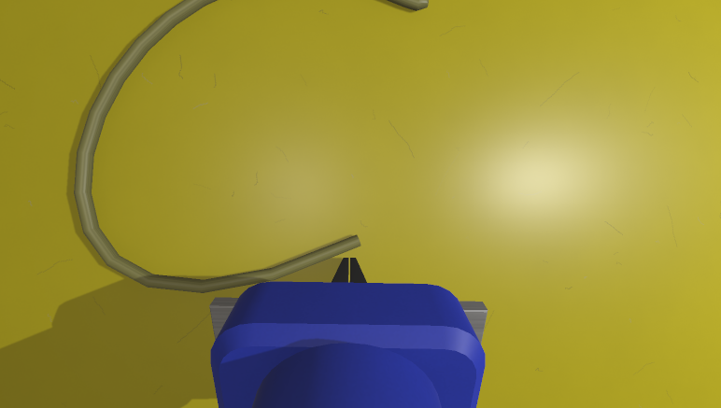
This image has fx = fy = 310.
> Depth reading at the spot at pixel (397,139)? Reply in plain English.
The distance from the camera to the spot at pixel (397,139) comes out to 17.3 centimetres.
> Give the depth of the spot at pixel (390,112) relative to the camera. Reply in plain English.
From where the picture was taken, the spot at pixel (390,112) is about 17.2 centimetres away.
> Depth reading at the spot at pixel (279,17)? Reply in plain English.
Along the camera's viewing axis, the spot at pixel (279,17) is 16.1 centimetres out.
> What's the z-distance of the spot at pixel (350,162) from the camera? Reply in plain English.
From the viewpoint of this photo, the spot at pixel (350,162) is 16.9 centimetres away.
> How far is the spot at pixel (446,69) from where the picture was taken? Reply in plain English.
Looking through the camera, the spot at pixel (446,69) is about 17.7 centimetres away.
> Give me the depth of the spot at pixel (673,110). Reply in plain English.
The estimated depth of the spot at pixel (673,110) from the camera is 20.3 centimetres.
